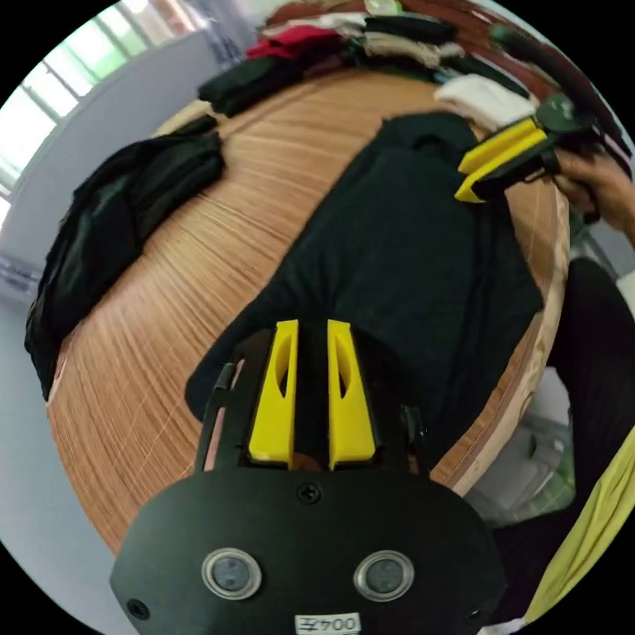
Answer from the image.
### Does the black pants @ (397,247) lie farther from the camera than the spot at (122,324)? (Y/N)
N

### Does the spot at (340,281) lie farther from the camera than the wooden table @ (194,262)? (Y/N)
N

### Does the spot at (225,153) lie farther from the camera than the spot at (308,233)? (Y/N)
Y

